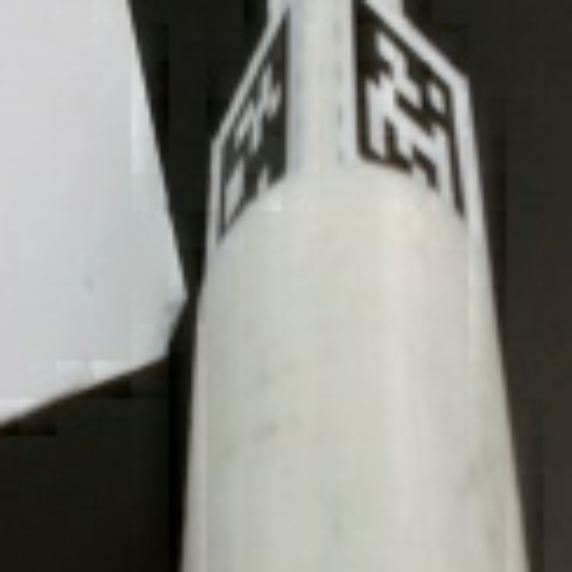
Question: How far apart, point to point, are the spot at [7, 35] and the spot at [480, 504] in inches?
Answer: 5.0 inches.

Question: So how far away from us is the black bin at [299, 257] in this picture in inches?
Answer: No black bin in this image.

Question: Locate the white cylinder leg and estimate the distance from the camera (inches).
Answer: [353, 457], 3.0 inches

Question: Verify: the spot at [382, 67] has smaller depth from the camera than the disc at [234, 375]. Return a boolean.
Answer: Not in view.

